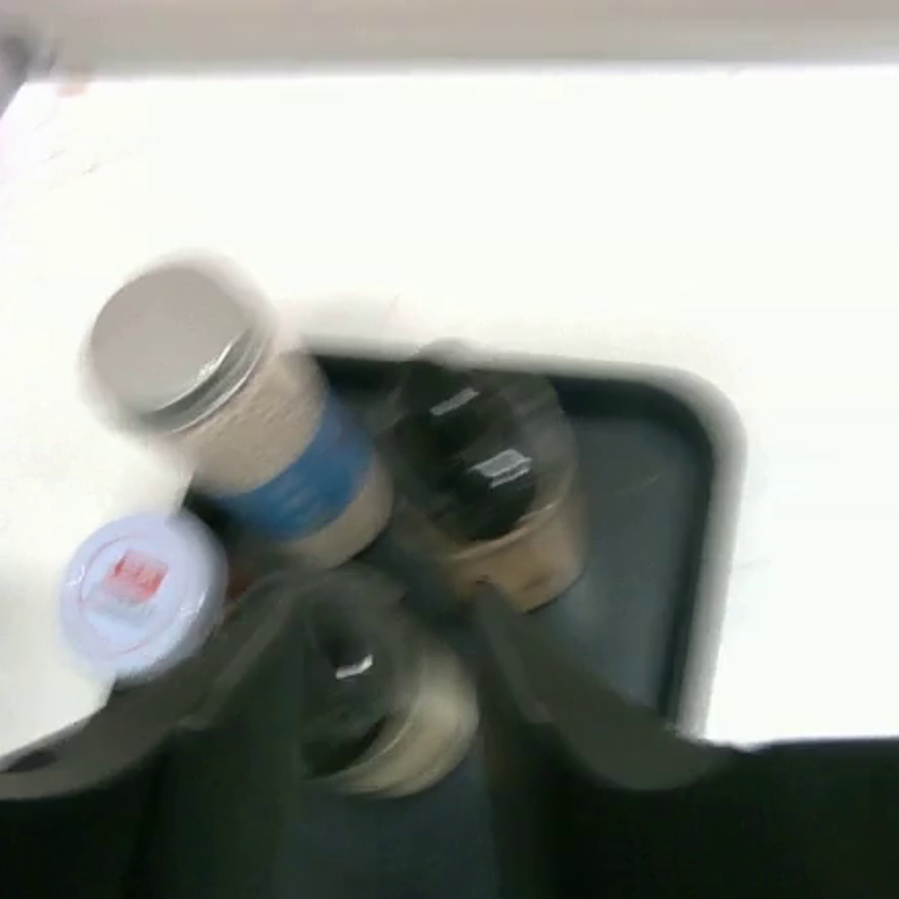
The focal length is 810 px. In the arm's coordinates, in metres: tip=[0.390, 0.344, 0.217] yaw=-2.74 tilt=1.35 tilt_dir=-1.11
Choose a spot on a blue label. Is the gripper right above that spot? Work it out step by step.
Blue label: pixel (317, 487)
Going straight down, the gripper lands at: (537, 764)
Gap right in the picture ≈ -0.068 m
Gap up in the picture ≈ 0.096 m
Picture right, in the arm's axes = (cos(yaw), sin(yaw)) = (cos(-2.74), sin(-2.74)) = (-0.920, -0.391)
Picture up, in the arm's axes = (-sin(yaw), cos(yaw)) = (0.391, -0.920)
Move = gap right × picture right + gap up × picture up = -0.068 × (-0.920, -0.391) + 0.096 × (0.391, -0.920) = (0.100, -0.062) m
Goal = tip + move = (0.390, 0.344) + (0.100, -0.062) = (0.490, 0.282) m
Length of the move = √(0.100² + (-0.062)²) = 0.118 m
Lined up (within 0.02 m)? 0.118 ≥ 0.02, so no
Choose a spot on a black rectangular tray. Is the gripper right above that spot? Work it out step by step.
Black rectangular tray: pixel (391, 883)
Going straight down, the gripper lands at: (537, 764)
Gap right in the picture ≈ -0.060 m
Gap up in the picture ≈ -0.042 m
Picture right, in the arm's axes = (cos(yaw), sin(yaw)) = (cos(-2.74), sin(-2.74)) = (-0.920, -0.391)
Picture up, in the arm's axes = (-sin(yaw), cos(yaw)) = (0.391, -0.920)
Move = gap right × picture right + gap up × picture up = -0.060 × (-0.920, -0.391) + (-0.042) × (0.391, -0.920) = (0.039, 0.062) m
Goal = tip + move = (0.390, 0.344) + (0.039, 0.062) = (0.429, 0.406) m
Length of the move = √(0.039² + 0.062²) = 0.073 m
Lined up (within 0.02 m)? 0.073 ≥ 0.02, so no
